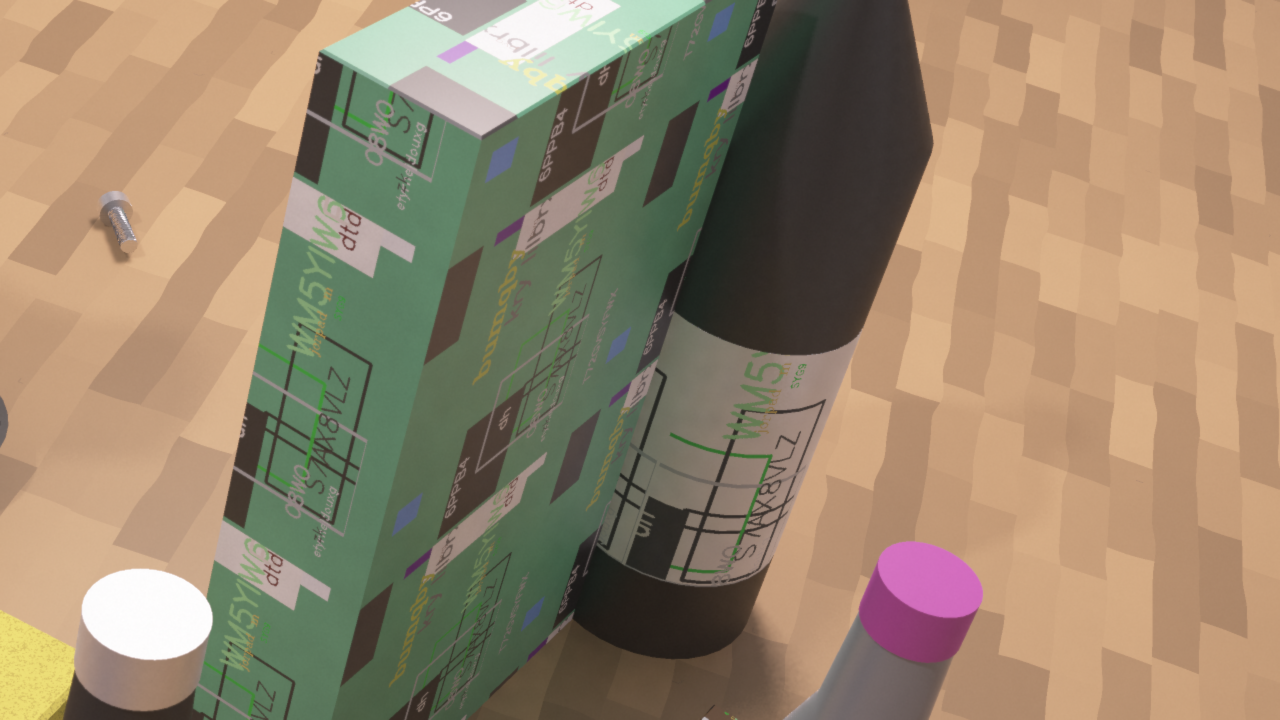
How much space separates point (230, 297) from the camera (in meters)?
1.037

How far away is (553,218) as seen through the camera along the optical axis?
0.681 m

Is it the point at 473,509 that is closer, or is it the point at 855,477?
the point at 473,509

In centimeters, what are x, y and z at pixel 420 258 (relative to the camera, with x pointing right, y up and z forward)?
(-6.0, 2.8, 63.3)

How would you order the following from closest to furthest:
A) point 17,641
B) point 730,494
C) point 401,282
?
point 401,282, point 17,641, point 730,494

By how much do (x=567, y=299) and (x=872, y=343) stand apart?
0.439 m

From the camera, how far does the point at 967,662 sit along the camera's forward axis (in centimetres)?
96.8

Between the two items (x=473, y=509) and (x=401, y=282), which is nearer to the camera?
(x=401, y=282)

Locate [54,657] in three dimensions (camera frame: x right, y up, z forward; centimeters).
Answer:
(-20.2, -10.3, 79.7)

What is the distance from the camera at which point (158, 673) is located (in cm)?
53.2

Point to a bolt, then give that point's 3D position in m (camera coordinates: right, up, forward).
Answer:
(118, 218), at (-0.236, 0.064, 1.043)

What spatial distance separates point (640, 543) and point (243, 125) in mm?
380

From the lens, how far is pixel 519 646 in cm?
87.7

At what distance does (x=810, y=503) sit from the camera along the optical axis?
1027 millimetres

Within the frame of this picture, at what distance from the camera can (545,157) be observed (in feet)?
2.137

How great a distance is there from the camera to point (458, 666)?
821mm

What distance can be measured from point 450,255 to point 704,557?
0.292 meters

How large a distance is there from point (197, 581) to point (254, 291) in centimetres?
19.6
